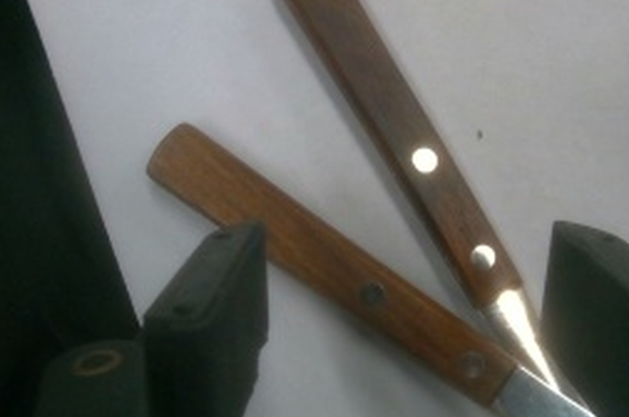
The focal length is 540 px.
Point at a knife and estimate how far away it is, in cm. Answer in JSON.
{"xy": [195, 167], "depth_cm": 13.1}
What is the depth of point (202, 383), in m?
0.068
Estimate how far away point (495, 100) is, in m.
0.143
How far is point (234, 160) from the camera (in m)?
0.132
